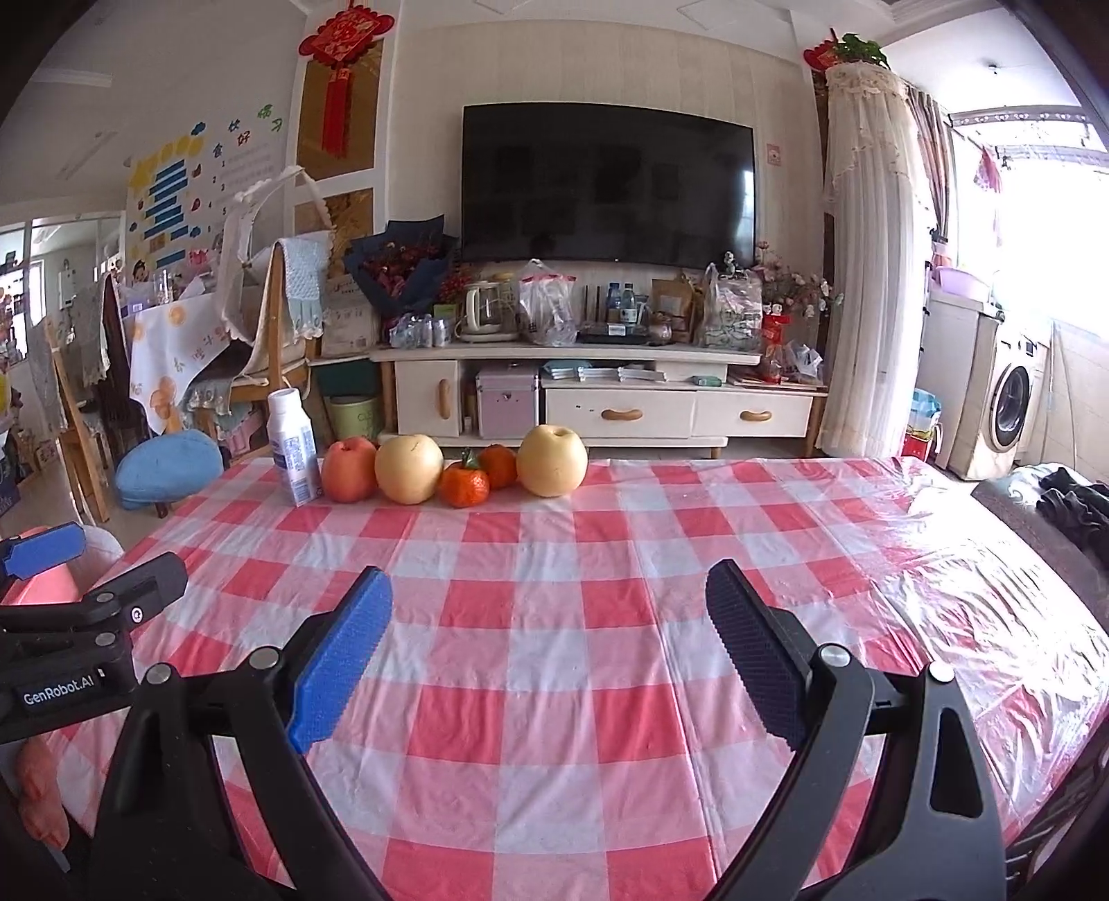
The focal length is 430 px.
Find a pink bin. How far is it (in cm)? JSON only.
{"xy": [506, 389], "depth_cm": 143.4}
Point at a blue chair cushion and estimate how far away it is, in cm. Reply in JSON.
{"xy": [182, 477], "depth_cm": 61.4}
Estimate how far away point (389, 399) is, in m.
1.515
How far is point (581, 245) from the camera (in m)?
1.511
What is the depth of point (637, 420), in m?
1.500
